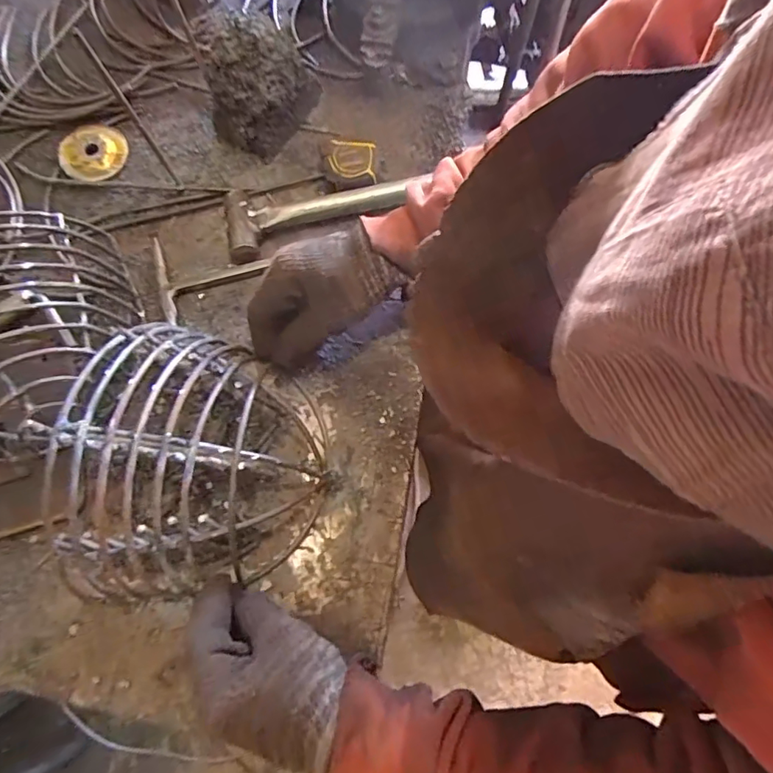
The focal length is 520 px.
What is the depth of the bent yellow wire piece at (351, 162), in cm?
54.2
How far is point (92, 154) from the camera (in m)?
0.57
